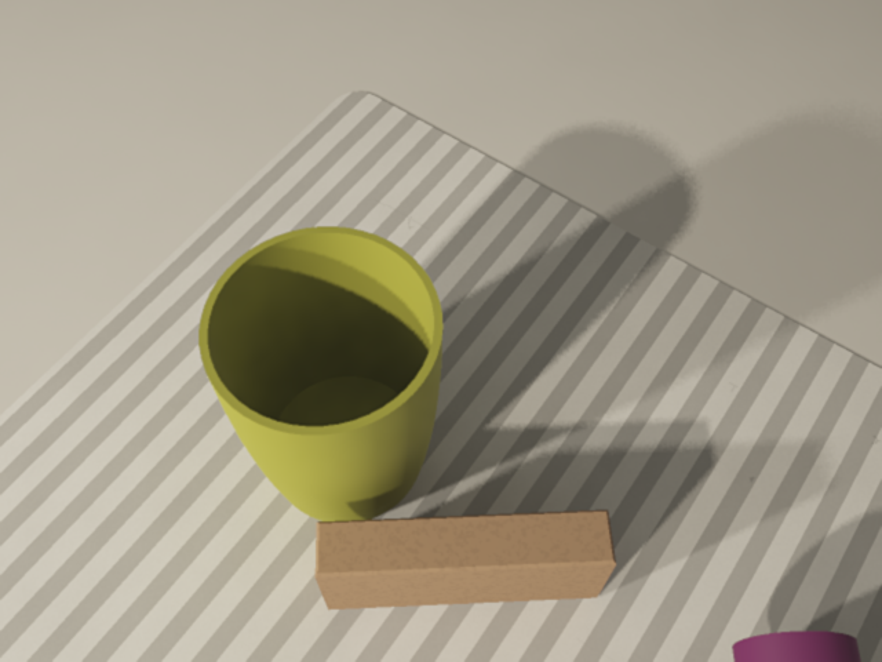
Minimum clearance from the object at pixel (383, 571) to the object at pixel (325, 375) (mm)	6 millimetres
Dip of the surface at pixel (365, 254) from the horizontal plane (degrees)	90°
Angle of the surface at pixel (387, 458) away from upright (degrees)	2°
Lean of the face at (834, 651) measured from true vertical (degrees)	74°
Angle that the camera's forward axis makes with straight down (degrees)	31°
